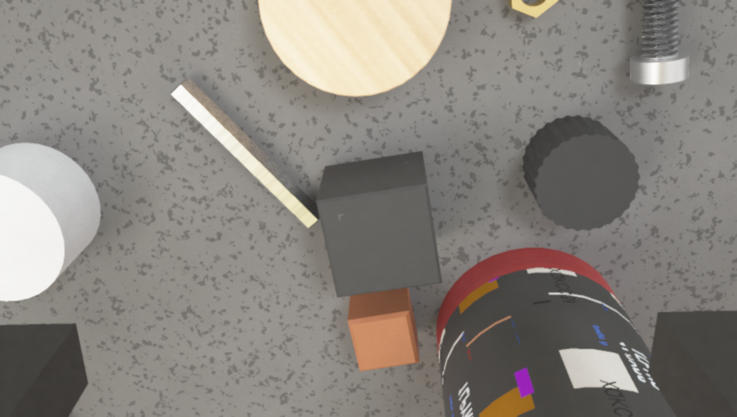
The planar move that aligns the end effector with the driver bit is 3.7 centimetres to the left and 0.4 centimetres up.
By my estimate, the cap located at [42, 217] is 19.9 centimetres from the camera.
Taken left-right from the claw, the cap located at [580, 173] is located 6.2 centimetres to the right.
From the end effector fingertips to the cube located at [383, 329] it is 10.1 centimetres.
